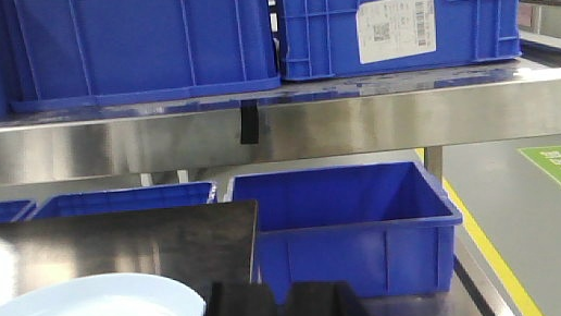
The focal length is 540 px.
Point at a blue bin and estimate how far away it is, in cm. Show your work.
Position in the image: (174, 26)
Opposite edges: (10, 42), (268, 16)
Apparent span = √((268 − 10)² + (42 − 16)²) = 259 px
Actual span ≈ 31.5 cm
Distance = focal length × actual span ÷ apparent span = 540 × 31.5 ÷ 259 = 65.7 cm
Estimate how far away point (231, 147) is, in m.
0.548
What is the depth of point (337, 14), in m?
0.658
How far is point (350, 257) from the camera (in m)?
1.083
